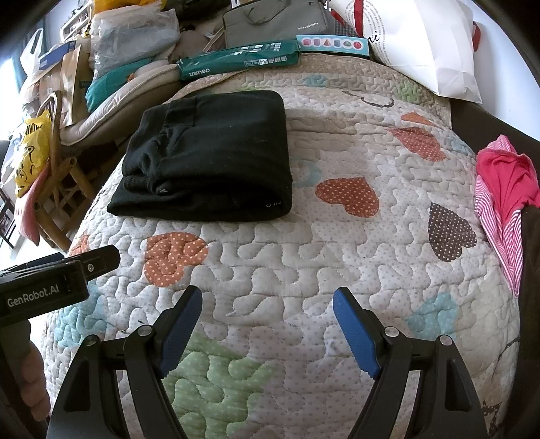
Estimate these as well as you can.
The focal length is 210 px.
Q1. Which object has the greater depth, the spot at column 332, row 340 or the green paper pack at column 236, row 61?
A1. The green paper pack at column 236, row 61

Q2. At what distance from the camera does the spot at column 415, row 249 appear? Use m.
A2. 0.147 metres

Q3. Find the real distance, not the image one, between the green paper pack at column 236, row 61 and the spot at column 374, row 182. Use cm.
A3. 44.8 centimetres

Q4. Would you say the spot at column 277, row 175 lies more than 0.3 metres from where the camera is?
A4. No

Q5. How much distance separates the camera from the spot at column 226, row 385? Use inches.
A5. 3.9 inches

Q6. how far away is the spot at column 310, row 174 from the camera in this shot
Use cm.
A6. 21.1 centimetres

